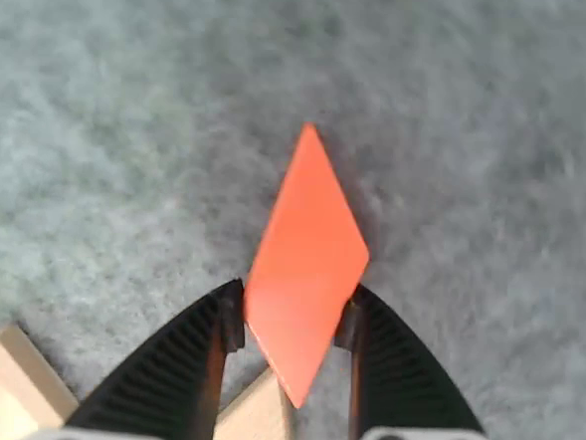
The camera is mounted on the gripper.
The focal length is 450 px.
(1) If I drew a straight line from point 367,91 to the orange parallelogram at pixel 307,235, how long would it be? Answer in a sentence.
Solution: Measured point to point, point 367,91 and the orange parallelogram at pixel 307,235 are 36 millimetres apart.
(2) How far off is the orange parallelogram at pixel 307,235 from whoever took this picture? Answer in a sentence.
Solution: From where the picture was taken, the orange parallelogram at pixel 307,235 is about 111 millimetres away.
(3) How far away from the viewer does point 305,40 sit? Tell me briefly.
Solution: Point 305,40 has a depth from the camera of 98 millimetres.
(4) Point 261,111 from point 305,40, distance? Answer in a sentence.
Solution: Measured in 3D, the distance from point 261,111 to point 305,40 is 18 millimetres.
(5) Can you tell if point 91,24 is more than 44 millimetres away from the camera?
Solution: yes
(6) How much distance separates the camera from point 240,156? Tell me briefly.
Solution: Looking through the camera, point 240,156 is about 110 millimetres away.
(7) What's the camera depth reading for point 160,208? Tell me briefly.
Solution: Looking through the camera, point 160,208 is about 118 millimetres away.
